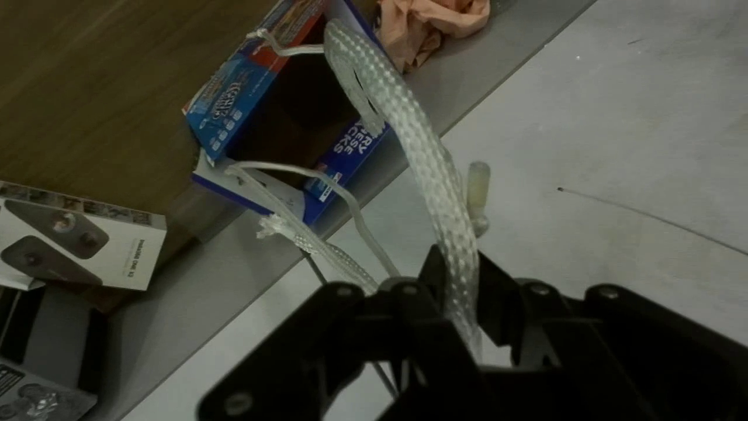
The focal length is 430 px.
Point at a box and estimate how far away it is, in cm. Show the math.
Pixel: (73, 238)
Edges: (68, 281), (84, 199)
Size in pixels = √((84 - 68)² + (281 - 199)²) = 84 px
Actual size ≈ 12.2 cm
Distance from the camera = focal length · actual size / size in pixels = 430 · 12.2 / 84 = 62.5 cm
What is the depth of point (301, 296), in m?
0.544
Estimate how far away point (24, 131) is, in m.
0.585
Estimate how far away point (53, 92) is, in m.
0.581
